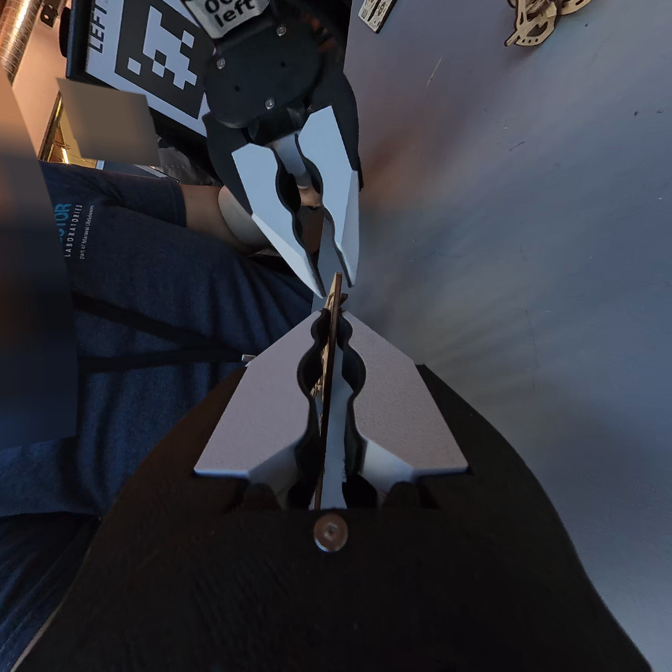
The point at (670, 460) is at a depth of 0.10 m.
The camera sees the point at (219, 338) at a depth of 0.33 m.
For the point at (551, 421) versus the point at (441, 123), closer to the camera is the point at (551, 421).
The actual distance between the point at (444, 99) and the point at (606, 430) is close to 0.26 m.
